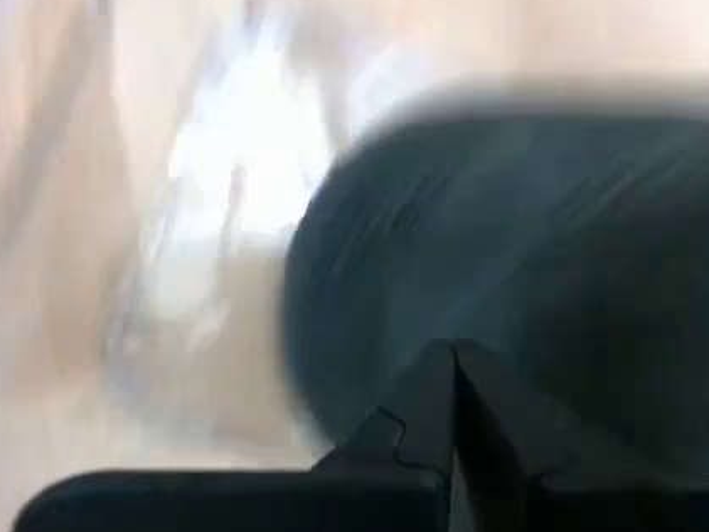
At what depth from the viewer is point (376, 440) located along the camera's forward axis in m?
0.066

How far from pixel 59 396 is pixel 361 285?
0.309 ft

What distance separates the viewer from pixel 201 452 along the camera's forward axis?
169mm

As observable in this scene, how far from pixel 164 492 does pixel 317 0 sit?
172 millimetres

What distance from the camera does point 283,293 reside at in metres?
0.173

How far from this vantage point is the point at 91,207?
0.544ft

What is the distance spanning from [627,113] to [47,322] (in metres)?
0.198

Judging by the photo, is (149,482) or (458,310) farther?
(458,310)

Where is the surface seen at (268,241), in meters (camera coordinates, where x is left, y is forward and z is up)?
(0.026, 0.173, 0.008)

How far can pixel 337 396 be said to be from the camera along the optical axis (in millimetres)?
174

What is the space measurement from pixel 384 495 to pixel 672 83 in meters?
0.213

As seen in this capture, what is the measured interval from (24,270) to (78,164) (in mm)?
34

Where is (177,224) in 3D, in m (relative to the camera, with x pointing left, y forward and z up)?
(0.053, 0.169, 0.012)

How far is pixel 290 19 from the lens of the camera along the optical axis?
175 mm

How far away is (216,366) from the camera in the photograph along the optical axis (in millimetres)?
170

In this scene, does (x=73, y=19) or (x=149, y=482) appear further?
(x=73, y=19)

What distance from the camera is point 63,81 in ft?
0.542

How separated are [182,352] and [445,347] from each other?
99mm

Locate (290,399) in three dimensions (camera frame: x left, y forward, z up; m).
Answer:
(0.020, 0.173, -0.042)

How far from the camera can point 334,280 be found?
17.5cm

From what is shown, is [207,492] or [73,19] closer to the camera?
[207,492]
